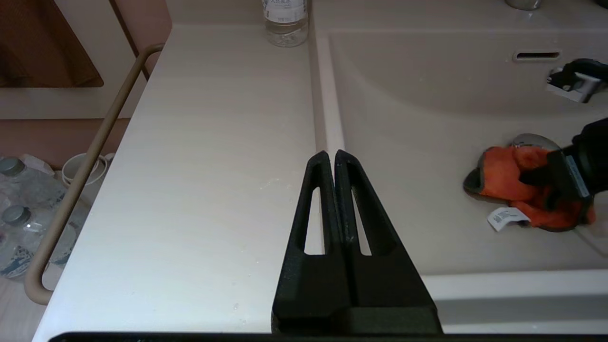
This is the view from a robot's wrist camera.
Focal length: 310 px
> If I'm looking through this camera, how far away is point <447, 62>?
16.7 inches
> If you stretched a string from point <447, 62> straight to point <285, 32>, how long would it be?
9.4 inches
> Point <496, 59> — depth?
16.5 inches
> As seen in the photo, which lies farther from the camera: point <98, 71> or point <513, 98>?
point <98, 71>
